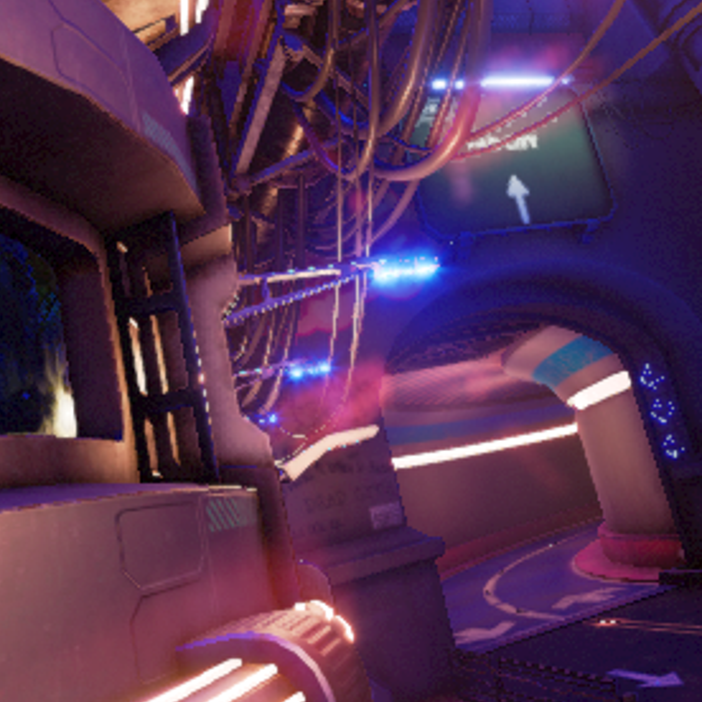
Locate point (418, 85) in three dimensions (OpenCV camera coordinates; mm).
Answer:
(724, -2796, 8249)

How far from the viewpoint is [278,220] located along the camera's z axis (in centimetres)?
1481

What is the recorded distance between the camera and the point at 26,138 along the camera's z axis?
3566 millimetres

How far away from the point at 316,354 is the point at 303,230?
1074 centimetres

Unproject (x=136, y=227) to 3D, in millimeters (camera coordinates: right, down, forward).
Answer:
(-1205, -722, 4690)

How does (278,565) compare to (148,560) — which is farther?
(278,565)

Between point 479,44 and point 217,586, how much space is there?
5.51 metres

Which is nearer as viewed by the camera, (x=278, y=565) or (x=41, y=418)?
(x=41, y=418)

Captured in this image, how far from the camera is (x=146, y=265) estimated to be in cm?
500

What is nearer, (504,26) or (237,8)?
(237,8)

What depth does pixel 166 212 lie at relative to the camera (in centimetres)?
473

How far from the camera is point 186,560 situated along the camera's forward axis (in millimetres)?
3347

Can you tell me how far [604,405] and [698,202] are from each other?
11.3m

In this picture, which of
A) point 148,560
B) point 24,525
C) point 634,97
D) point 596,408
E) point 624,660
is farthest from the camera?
point 596,408

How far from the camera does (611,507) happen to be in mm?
40835

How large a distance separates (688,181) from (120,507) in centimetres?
3194

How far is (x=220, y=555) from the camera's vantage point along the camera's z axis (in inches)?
144

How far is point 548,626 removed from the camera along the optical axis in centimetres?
2899

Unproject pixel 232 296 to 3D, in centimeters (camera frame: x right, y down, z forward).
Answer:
(-76, -38, 545)

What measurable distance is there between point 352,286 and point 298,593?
2149 cm

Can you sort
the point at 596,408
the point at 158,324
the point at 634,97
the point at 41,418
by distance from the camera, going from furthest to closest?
1. the point at 596,408
2. the point at 634,97
3. the point at 158,324
4. the point at 41,418

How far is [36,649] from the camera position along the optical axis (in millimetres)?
2586

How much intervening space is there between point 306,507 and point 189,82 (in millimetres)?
18253
